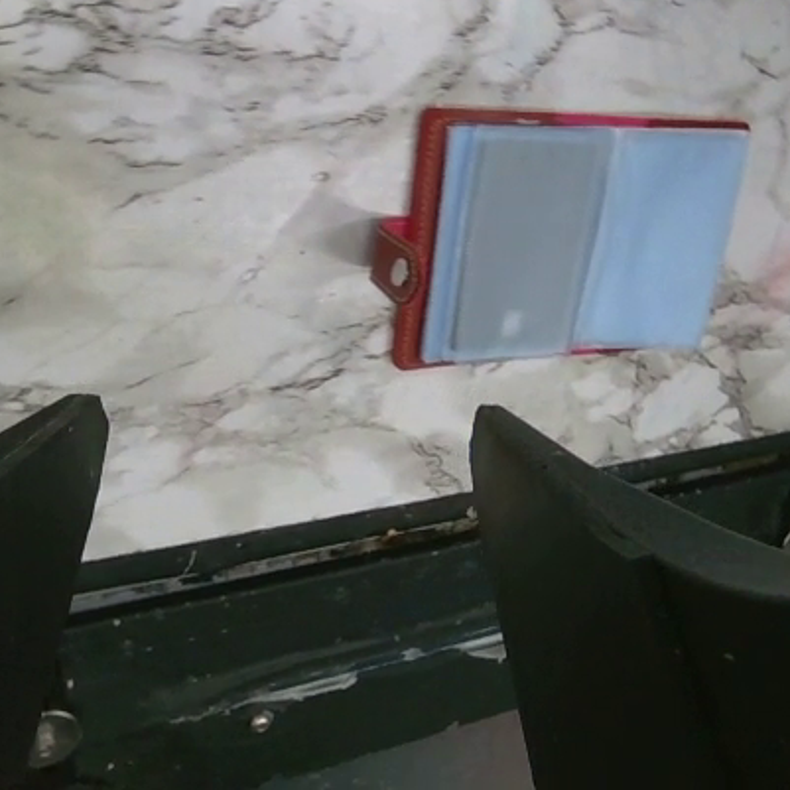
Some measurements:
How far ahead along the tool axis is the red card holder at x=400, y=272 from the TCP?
around 10.3 cm
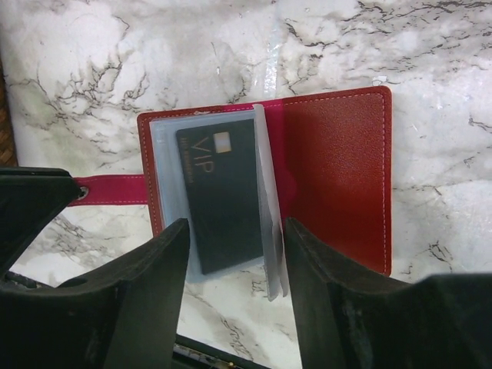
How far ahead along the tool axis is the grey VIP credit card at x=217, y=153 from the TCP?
around 3.6 cm
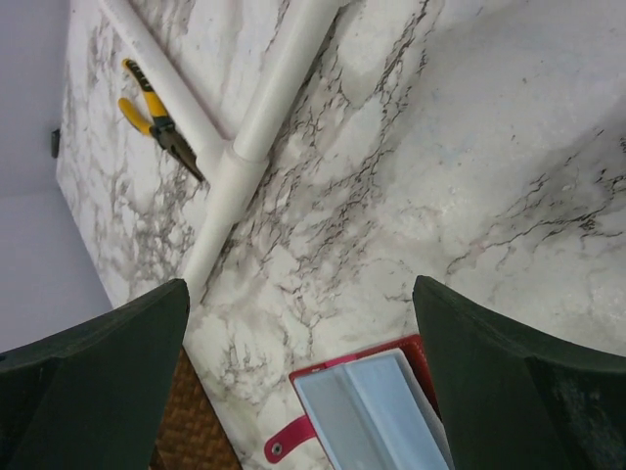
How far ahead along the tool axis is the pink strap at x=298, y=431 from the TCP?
around 0.8 cm
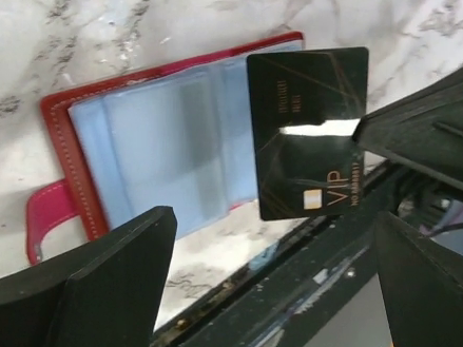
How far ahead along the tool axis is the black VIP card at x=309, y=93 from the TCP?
around 5.8 cm
